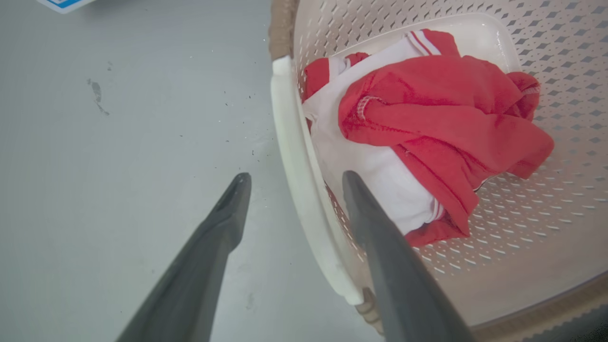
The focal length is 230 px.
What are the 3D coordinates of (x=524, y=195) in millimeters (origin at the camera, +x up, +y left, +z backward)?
(-31, -215, -219)

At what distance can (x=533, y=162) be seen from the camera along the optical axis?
20.8 cm

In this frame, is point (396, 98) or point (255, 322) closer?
point (396, 98)

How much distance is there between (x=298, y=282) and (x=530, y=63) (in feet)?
1.165

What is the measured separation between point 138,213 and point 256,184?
134 mm

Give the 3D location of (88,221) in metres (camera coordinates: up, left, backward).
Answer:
(-0.064, 0.243, -0.252)

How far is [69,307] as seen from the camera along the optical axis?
10.03 inches

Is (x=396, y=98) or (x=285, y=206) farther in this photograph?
(x=285, y=206)

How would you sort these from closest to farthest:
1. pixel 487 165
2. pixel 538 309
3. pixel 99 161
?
pixel 538 309
pixel 487 165
pixel 99 161

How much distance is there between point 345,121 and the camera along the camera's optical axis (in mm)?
186

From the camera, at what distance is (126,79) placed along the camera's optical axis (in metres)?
0.240

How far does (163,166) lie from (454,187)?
27.8 centimetres

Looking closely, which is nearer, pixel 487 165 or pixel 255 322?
pixel 487 165

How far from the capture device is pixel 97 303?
25.5cm

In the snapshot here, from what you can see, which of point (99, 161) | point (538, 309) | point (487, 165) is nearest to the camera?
point (538, 309)

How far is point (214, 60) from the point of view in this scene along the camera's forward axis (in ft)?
0.790

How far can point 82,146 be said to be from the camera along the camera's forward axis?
0.245 m

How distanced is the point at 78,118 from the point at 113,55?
79 millimetres

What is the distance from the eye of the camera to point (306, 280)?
0.858 feet

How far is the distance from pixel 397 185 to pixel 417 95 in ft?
0.232

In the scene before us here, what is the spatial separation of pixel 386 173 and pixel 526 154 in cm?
13.1

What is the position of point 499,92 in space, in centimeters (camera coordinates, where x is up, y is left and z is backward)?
(6.3, -17.3, -20.0)

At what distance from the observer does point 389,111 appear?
17.3 cm
